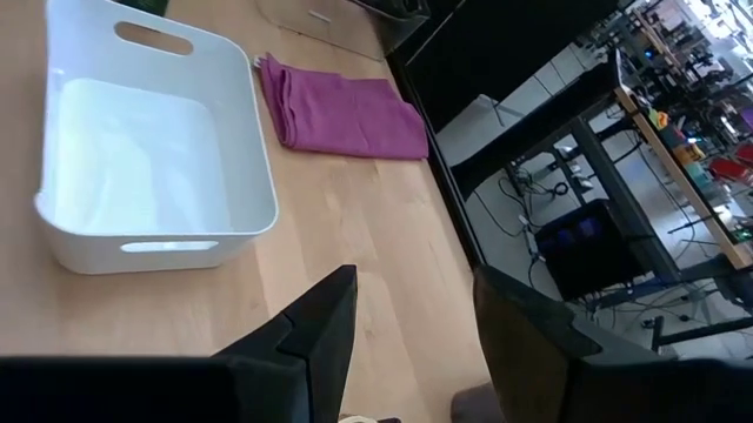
**Question:** With 8.6 centimetres more along my pointing direction, would I still be short of the white plastic bin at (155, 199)?
**Answer:** yes

**Question:** Robot: what's my move to the purple cloth at (341, 115) in my own frame, on all axes?
**Answer:** left by 5.8 centimetres; up by 0.1 centimetres; forward by 41.1 centimetres

**Question:** Side offset from my fingertips to the white plastic bin?
**Answer:** left by 19.6 centimetres

